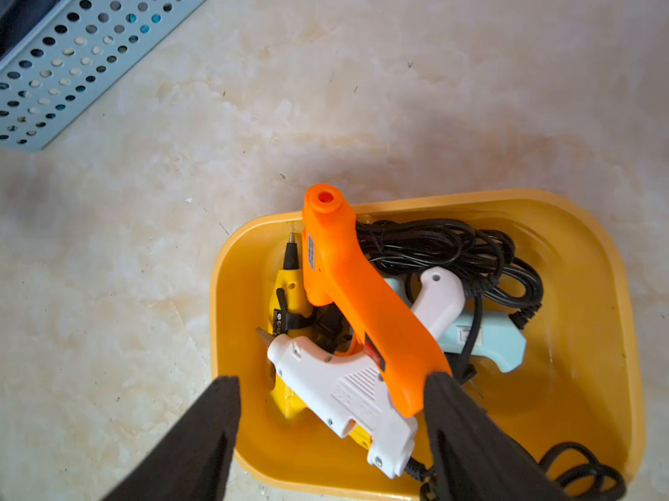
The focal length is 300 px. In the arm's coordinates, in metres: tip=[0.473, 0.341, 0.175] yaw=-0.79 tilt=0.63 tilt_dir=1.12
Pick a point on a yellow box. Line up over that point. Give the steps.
Yellow box: at (570, 396)
Going straight down, the gripper lands at: (373, 318)
Error right in the image ~ 0.127 m
Error up in the image ~ -0.038 m
Image right, in the arm's axes = (cos(yaw), sin(yaw)) = (cos(-0.79), sin(-0.79)) = (0.704, -0.710)
Image up, in the arm's axes = (-sin(yaw), cos(yaw)) = (0.710, 0.704)
Move = error right * image right + error up * image up = 0.127 * (0.704, -0.710) + (-0.038) * (0.710, 0.704) = (0.062, -0.117) m
Goal = tip + move = (0.473, 0.341) + (0.062, -0.117) = (0.535, 0.224) m
Distance to move = sqrt(0.062**2 + (-0.117)**2) = 0.132 m
Lined up before the move (within 0.02 m)? 0.132 >= 0.02, so no
